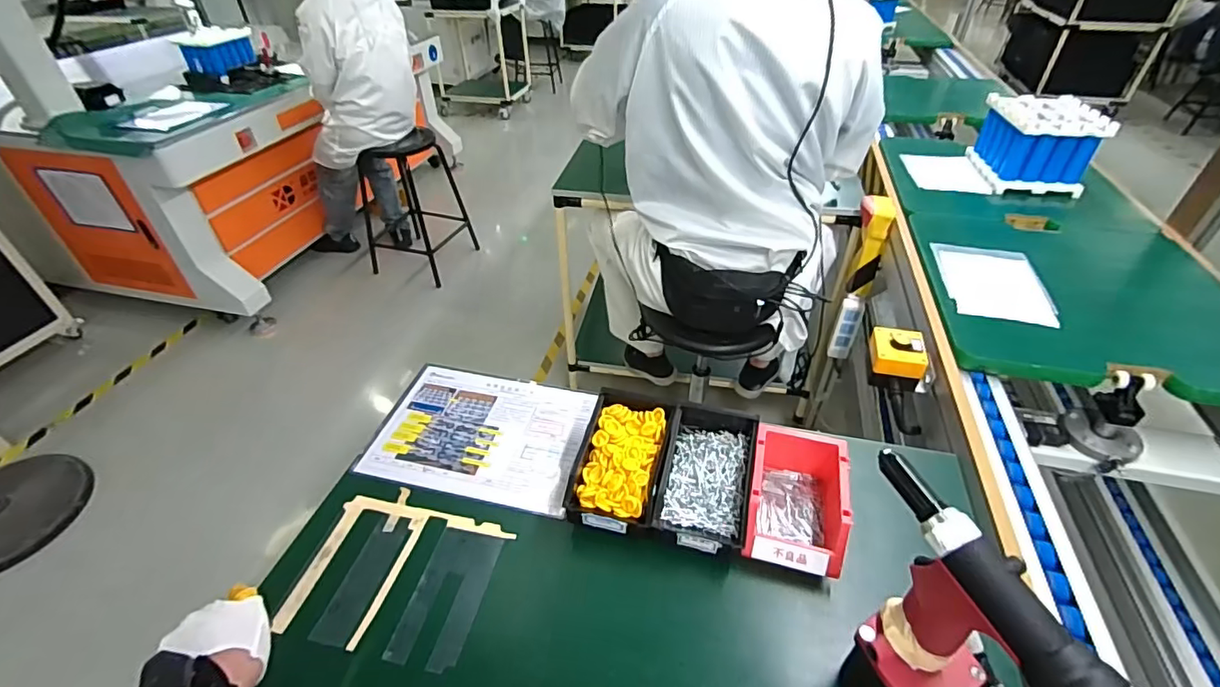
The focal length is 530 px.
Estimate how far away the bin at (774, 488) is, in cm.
63.8
